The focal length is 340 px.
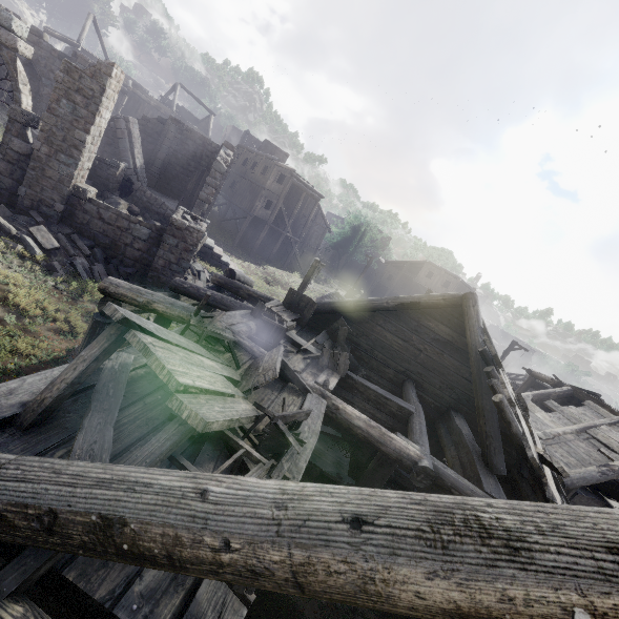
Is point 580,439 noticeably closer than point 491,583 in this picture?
No

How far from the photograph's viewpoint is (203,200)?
19659mm

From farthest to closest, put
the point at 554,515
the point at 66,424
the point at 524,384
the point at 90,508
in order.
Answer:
the point at 524,384, the point at 66,424, the point at 90,508, the point at 554,515

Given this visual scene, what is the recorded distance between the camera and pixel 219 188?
2622 centimetres

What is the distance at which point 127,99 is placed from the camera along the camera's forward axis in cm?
3496

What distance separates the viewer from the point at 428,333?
10.2 m

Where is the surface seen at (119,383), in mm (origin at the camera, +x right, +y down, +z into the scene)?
(-1964, 761, 3486)

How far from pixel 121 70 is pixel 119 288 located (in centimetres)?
969

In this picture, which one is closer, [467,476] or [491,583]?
[491,583]

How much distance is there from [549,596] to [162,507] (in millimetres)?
1572

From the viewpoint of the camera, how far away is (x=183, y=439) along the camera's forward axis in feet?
8.54

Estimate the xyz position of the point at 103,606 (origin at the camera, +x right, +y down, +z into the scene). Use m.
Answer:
(-1.32, 1.91, 2.16)

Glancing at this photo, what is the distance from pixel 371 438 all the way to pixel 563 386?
1699cm

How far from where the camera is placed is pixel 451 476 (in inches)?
242

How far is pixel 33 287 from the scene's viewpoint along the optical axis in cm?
918

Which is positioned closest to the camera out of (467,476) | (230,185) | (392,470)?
(467,476)

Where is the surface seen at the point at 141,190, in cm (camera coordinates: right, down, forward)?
(-883, -625, 1777)

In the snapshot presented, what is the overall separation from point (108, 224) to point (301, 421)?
12627 mm

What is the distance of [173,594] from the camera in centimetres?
240

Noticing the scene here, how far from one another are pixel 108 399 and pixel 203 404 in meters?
1.03

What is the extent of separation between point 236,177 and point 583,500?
1464 inches

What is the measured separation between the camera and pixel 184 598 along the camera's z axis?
2.41 metres

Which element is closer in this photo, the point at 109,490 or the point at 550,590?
the point at 550,590
